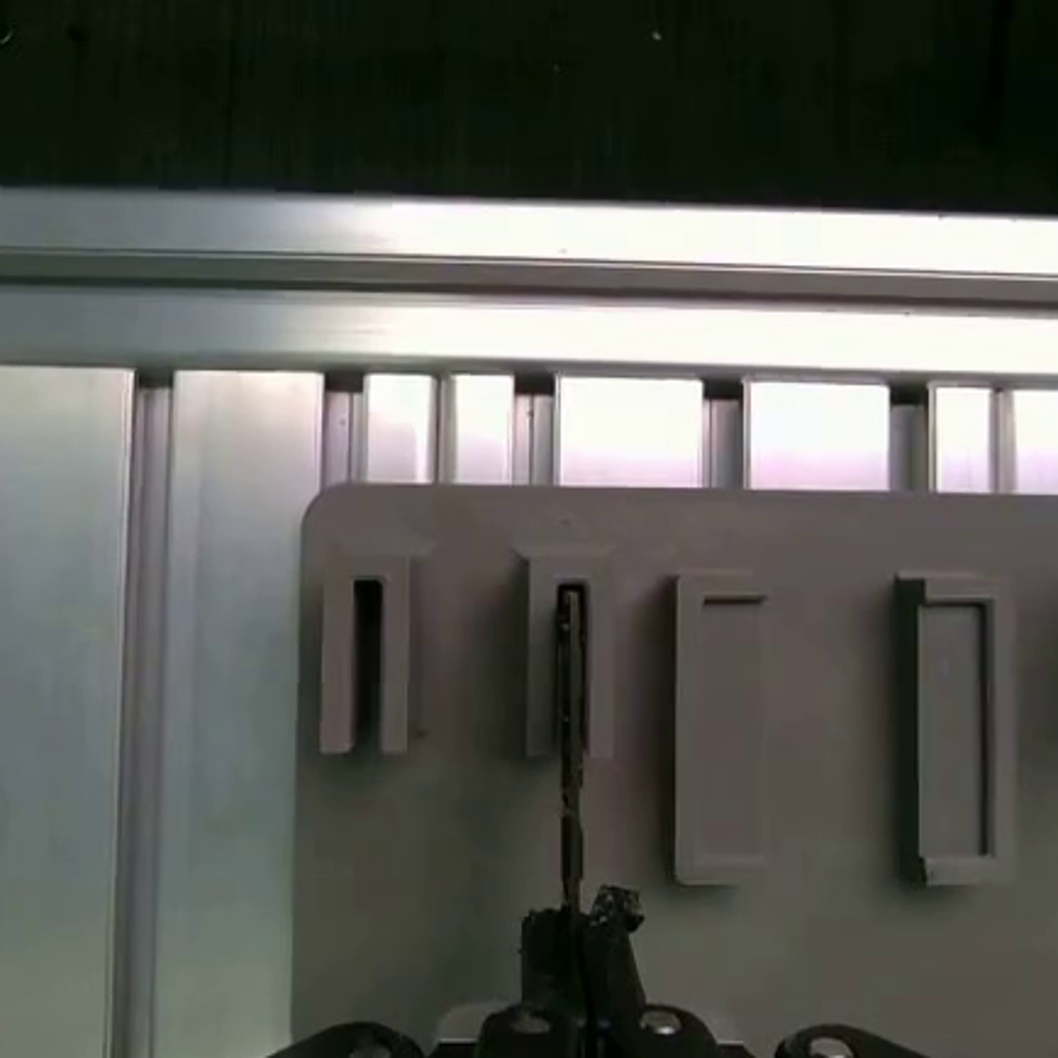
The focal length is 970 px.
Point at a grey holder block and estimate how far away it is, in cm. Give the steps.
Pixel: (956, 617)
Opposite edges: (953, 577), (961, 884)
Apparent size = √((961 - 953)² + (884 - 577)²) = 307 px
Physical size ≈ 5.8 cm
Depth = focal length × physical size / apparent size = 970 × 5.8 / 307 = 18.3 cm
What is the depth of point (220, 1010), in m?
0.194
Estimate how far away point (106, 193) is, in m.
0.199
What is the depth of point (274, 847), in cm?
19.4
